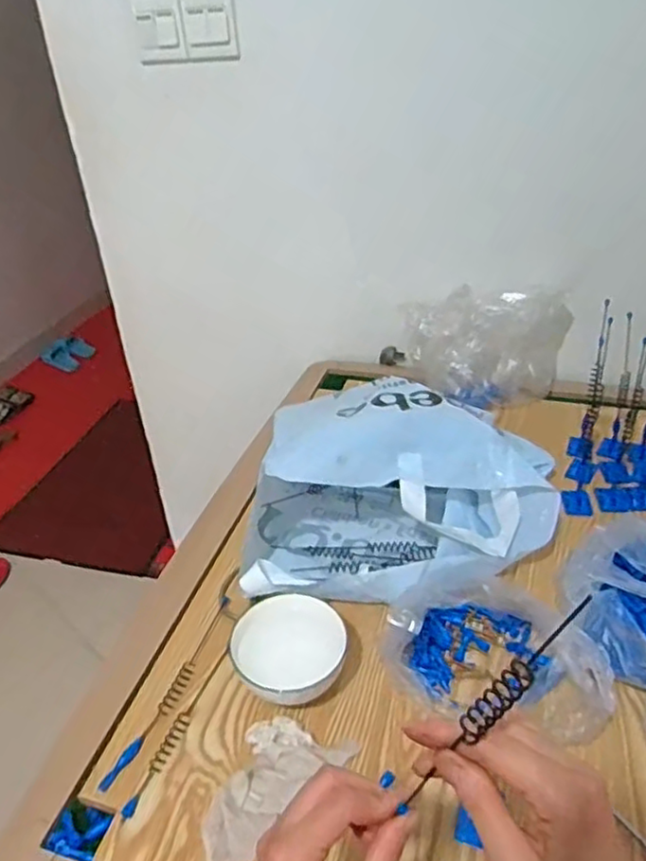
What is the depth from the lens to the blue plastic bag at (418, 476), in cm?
78.0
